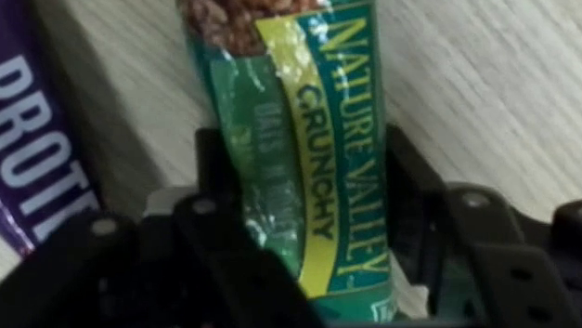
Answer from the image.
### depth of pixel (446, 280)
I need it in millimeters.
roughly 128 mm

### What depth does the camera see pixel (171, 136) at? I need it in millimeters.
roughly 171 mm

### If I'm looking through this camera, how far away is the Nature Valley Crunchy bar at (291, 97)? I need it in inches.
roughly 5.5 in

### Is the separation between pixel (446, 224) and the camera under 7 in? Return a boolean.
true

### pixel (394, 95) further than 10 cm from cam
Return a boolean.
true

